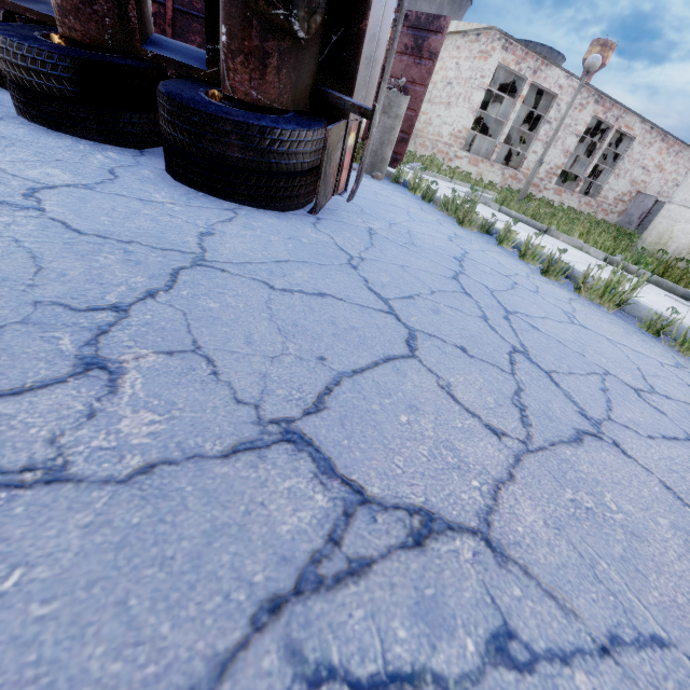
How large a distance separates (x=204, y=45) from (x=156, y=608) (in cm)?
986

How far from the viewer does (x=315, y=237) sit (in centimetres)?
251

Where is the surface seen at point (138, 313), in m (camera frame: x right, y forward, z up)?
(-0.72, 1.21, 0.11)

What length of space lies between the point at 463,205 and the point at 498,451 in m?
4.62

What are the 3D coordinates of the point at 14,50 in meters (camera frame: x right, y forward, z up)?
(-2.40, 2.50, 2.14)

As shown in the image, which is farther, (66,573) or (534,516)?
(534,516)

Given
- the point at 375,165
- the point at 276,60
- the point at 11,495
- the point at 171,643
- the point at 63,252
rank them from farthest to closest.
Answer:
1. the point at 375,165
2. the point at 276,60
3. the point at 63,252
4. the point at 11,495
5. the point at 171,643

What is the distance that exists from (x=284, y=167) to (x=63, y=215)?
57.4 inches

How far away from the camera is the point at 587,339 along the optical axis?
2414 mm

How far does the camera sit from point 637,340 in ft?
9.06

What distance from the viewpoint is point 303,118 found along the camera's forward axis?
8.98 feet

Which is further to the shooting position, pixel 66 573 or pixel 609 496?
pixel 609 496

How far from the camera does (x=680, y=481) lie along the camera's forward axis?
1.33 metres

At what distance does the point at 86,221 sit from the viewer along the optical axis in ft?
5.47

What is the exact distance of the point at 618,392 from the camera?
1826mm

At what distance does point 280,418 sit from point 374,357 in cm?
54

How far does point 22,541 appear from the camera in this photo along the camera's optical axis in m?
0.60

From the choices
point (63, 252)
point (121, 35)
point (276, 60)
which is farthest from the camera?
point (121, 35)

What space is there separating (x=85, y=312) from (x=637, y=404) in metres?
2.48

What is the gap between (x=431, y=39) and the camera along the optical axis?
753 centimetres

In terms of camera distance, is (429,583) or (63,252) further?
(63,252)

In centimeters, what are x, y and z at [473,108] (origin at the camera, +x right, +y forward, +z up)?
(529, 1417, 972)

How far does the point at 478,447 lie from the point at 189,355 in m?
0.99
